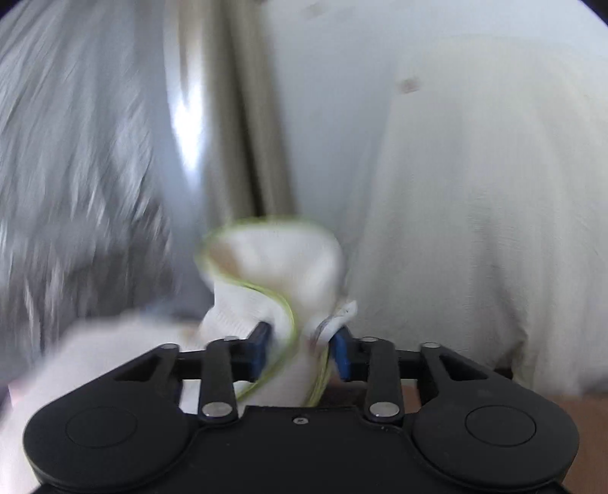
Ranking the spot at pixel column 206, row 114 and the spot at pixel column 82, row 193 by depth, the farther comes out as the spot at pixel column 206, row 114.
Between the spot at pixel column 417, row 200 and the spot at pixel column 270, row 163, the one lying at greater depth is the spot at pixel column 270, row 163.
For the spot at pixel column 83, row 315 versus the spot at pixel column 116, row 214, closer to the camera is the spot at pixel column 83, row 315.
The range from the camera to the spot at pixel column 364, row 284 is 60.2 centimeters.
